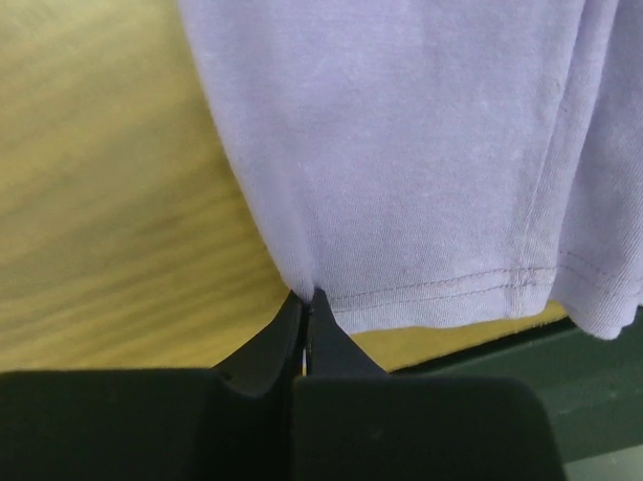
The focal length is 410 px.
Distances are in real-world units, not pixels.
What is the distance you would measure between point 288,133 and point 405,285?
70 mm

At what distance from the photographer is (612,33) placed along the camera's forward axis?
0.108m

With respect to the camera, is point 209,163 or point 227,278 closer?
point 209,163

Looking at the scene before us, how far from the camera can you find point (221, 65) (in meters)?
0.102

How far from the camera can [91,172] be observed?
118 millimetres

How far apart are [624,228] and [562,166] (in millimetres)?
28

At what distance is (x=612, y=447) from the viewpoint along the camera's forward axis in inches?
9.59

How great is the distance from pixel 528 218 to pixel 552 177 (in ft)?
0.051

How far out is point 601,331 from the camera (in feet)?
0.468

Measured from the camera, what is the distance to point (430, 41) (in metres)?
0.106

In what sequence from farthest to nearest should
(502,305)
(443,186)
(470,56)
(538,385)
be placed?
(538,385) → (502,305) → (443,186) → (470,56)

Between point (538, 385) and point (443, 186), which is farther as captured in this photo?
point (538, 385)

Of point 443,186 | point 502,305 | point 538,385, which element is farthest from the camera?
point 538,385

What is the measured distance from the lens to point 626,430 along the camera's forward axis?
9.13 inches

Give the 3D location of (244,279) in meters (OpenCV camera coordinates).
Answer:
(-0.027, 0.014, 0.146)

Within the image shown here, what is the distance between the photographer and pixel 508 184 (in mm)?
131

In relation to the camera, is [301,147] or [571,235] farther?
[571,235]

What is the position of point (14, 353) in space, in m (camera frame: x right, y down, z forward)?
(-0.121, 0.045, 0.160)

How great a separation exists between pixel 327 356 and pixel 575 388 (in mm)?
180

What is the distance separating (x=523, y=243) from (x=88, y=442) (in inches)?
5.67

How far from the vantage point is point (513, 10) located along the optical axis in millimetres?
102

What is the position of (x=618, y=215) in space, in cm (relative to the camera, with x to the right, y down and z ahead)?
(9.4, -0.8, 12.8)

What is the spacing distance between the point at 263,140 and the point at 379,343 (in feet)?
0.326
